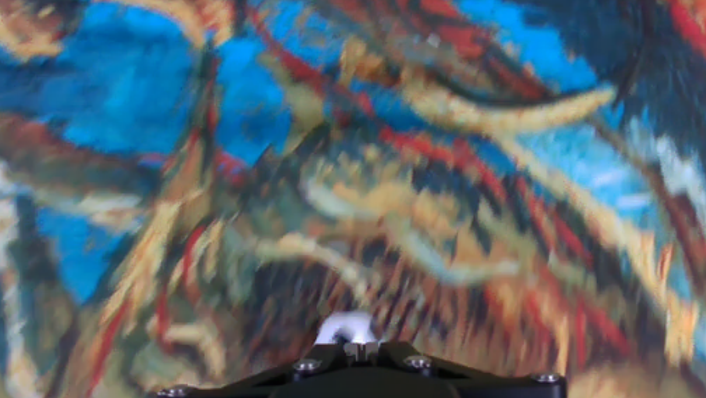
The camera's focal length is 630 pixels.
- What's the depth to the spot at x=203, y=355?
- 34.1 centimetres.
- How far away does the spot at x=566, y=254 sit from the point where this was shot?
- 32.8 centimetres.
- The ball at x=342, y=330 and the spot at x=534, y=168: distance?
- 12.8 centimetres.
